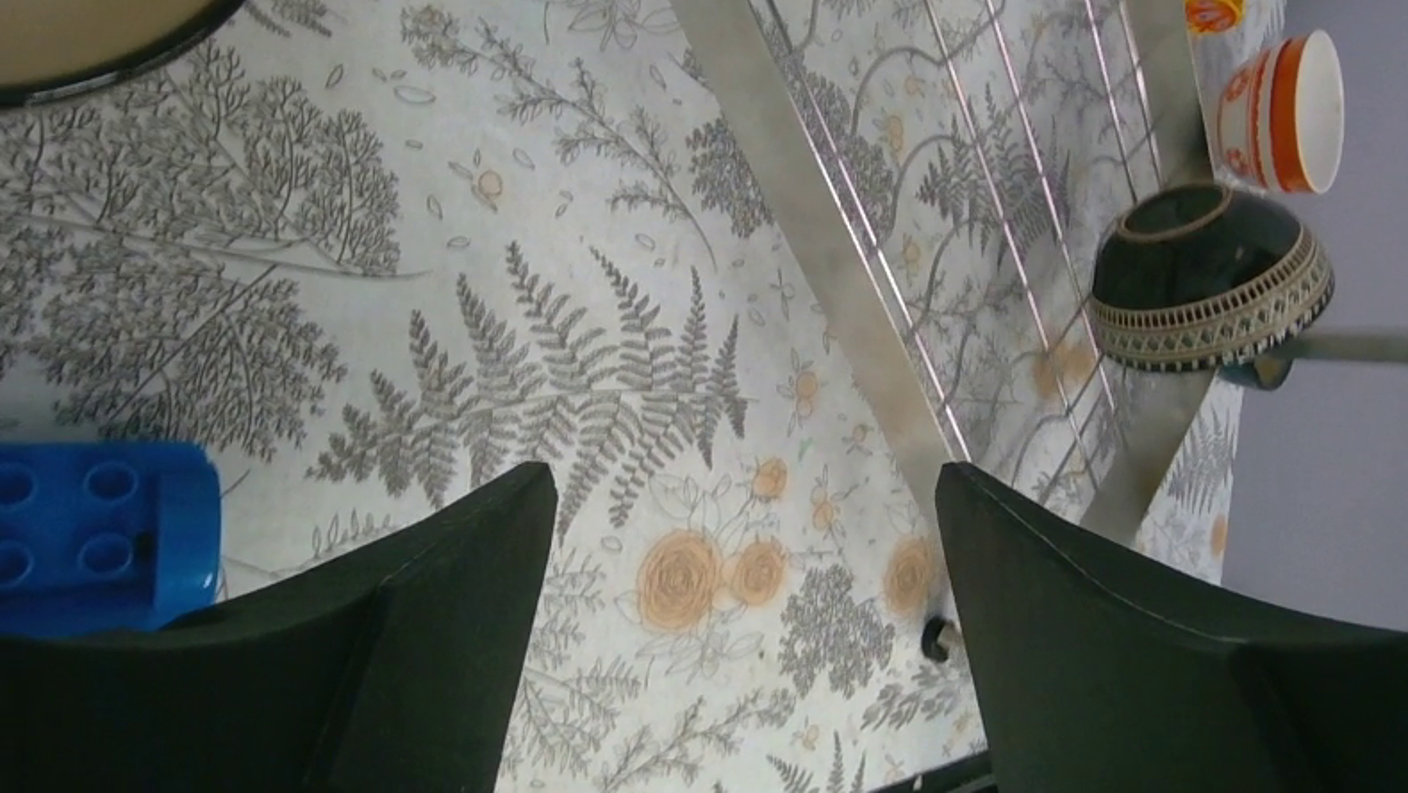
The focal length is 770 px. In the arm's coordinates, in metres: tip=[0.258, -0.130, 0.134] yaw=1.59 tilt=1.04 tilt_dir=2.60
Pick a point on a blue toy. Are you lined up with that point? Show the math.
Blue toy: pixel (107, 506)
Where the gripper would land if lowered straight down: (488, 414)
Offset right in the picture ≈ -0.094 m
Offset up in the picture ≈ -0.010 m
Picture right, in the arm's axes = (cos(yaw), sin(yaw)) = (cos(1.59), sin(1.59)) = (-0.019, 1.000)
Picture up, in the arm's axes = (-sin(yaw), cos(yaw)) = (-1.000, -0.019)
Move = offset right × picture right + offset up × picture up = -0.094 × (-0.019, 1.000) + (-0.010) × (-1.000, -0.019) = (0.012, -0.094) m
Goal = tip + move = (0.258, -0.130) + (0.012, -0.094) = (0.270, -0.224) m
Length of the move = √(0.012² + (-0.094)²) = 0.095 m
Lined up (within 0.02 m)? 0.095 ≥ 0.02, so no
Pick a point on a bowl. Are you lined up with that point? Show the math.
Bowl: pixel (1210, 270)
Where the gripper would land if lowered straight down: (488, 414)
Offset right in the picture ≈ 0.296 m
Offset up in the picture ≈ 0.055 m
Picture right, in the arm's axes = (cos(yaw), sin(yaw)) = (cos(1.59), sin(1.59)) = (-0.019, 1.000)
Picture up, in the arm's axes = (-sin(yaw), cos(yaw)) = (-1.000, -0.019)
Move = offset right × picture right + offset up × picture up = 0.296 × (-0.019, 1.000) + 0.055 × (-1.000, -0.019) = (-0.061, 0.295) m
Goal = tip + move = (0.258, -0.130) + (-0.061, 0.295) = (0.197, 0.165) m
Length of the move = √((-0.061)² + 0.295²) = 0.301 m
Lined up (within 0.02 m)? 0.301 ≥ 0.02, so no
